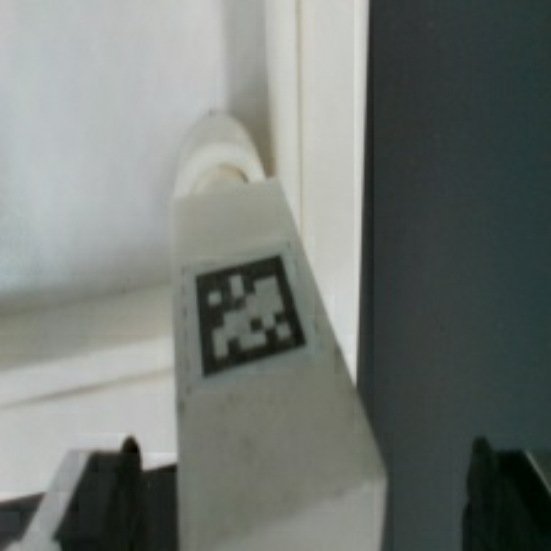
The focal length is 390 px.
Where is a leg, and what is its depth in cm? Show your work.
Position in the image: (266, 345)
Opposite edges: (177, 368), (342, 364)
Size in pixels = sqrt((342 - 177)**2 + (368 - 364)**2) = 165 px
Real size ~ 3.0 cm
Distance = focal length * real size / size in pixels = 390 * 3.0 / 165 = 7.1 cm
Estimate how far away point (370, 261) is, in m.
0.168
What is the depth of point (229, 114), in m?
0.144
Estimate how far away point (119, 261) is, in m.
0.148
